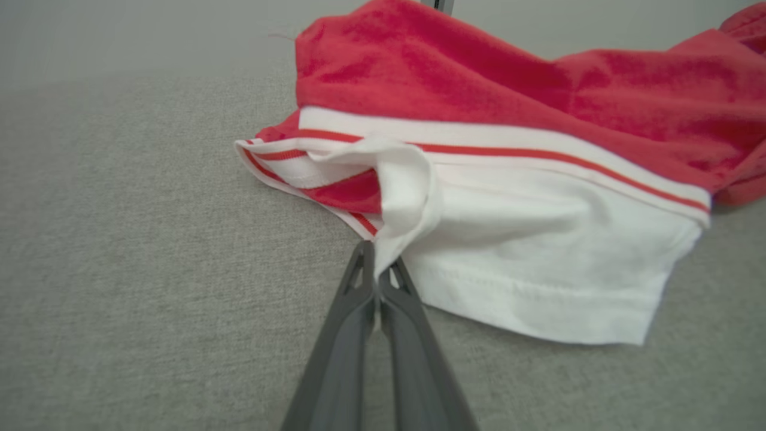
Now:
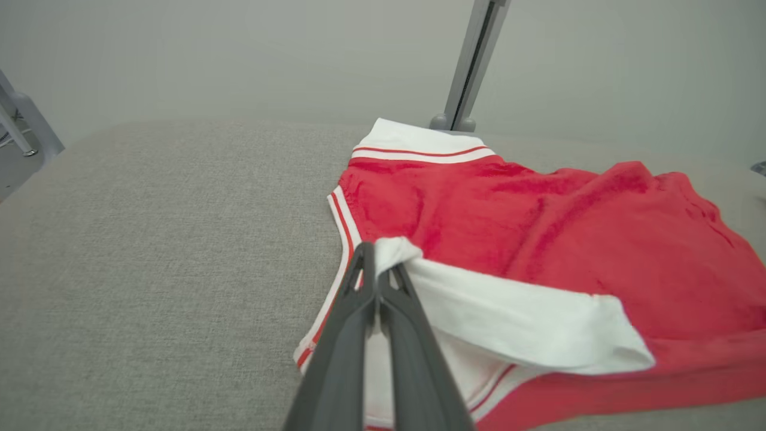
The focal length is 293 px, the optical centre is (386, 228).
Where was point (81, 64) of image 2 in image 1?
out of view
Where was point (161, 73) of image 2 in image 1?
[73, 44]
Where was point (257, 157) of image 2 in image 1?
[162, 92]
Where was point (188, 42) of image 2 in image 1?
out of view
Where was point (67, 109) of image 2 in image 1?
out of view
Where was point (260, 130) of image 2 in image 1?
[171, 65]
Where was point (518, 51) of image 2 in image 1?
out of view
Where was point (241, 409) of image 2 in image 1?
out of view
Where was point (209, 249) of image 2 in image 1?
[73, 216]
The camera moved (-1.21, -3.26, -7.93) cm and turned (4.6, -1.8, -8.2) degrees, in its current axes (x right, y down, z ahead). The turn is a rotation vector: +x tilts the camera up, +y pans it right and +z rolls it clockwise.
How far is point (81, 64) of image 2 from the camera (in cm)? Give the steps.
Same point in image 1: out of view, so can't triangulate
Estimated depth: about 56.3 cm
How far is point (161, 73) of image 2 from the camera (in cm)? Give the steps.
Same point in image 1: (73, 44)
Lens distortion: too large to triangulate
Estimated depth: about 59.5 cm
